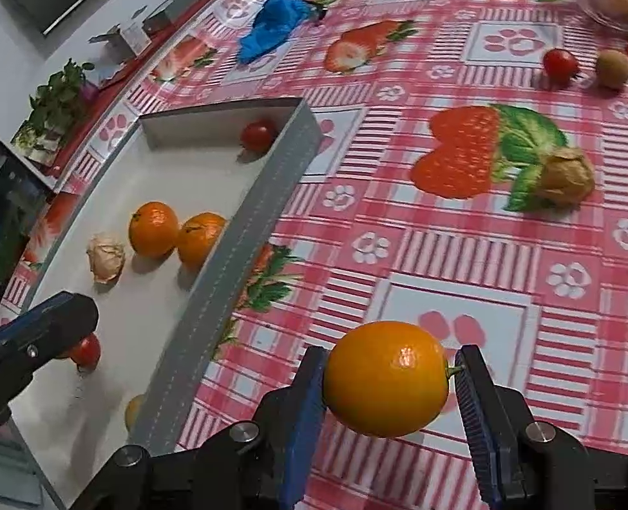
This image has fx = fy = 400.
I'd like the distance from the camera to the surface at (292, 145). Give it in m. 0.232 m.
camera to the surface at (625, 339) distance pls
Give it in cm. 12.0 cm.
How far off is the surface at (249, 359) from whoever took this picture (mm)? 196 mm.
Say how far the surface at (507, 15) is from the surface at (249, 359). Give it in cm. 32.8 cm.
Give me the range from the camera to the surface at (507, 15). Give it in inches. 10.4 in.
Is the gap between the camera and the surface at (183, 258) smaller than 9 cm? No.
